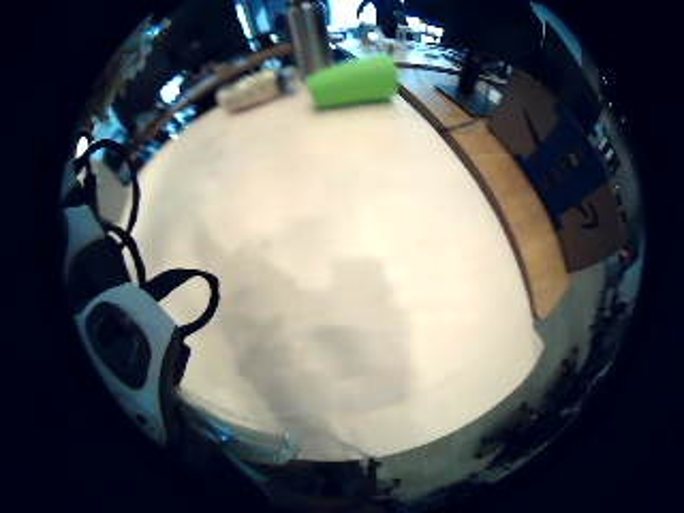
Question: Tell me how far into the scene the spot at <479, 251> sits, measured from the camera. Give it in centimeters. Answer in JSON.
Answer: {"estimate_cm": 14.1}

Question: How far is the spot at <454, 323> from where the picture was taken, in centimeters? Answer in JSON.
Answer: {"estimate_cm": 12.2}

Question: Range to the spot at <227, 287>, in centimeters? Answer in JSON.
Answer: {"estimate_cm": 15.7}

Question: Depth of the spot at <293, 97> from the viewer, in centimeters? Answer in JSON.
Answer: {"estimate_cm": 27.0}

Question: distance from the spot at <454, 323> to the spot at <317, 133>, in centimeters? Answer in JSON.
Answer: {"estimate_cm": 28.7}

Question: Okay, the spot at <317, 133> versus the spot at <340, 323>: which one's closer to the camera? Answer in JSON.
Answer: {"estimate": "spot at <340, 323>"}

